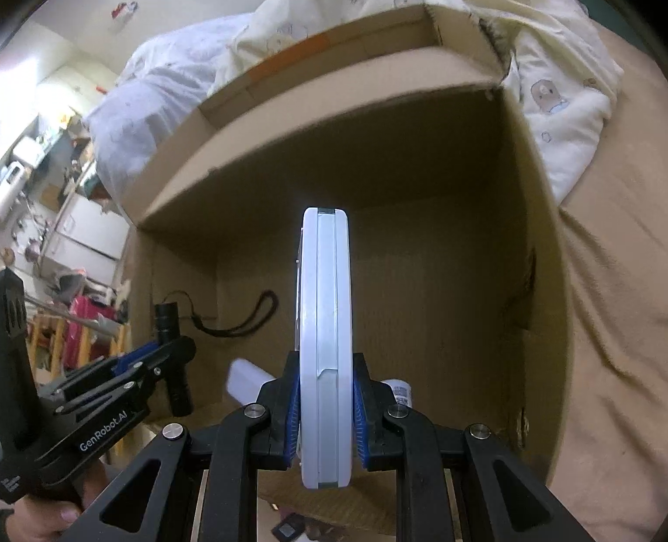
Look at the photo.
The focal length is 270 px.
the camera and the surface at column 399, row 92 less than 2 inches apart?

no

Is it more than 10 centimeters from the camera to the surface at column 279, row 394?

no

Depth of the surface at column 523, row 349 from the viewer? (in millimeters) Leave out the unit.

114

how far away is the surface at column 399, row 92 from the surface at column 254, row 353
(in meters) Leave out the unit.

0.234

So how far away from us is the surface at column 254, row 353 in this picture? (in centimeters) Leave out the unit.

23.7

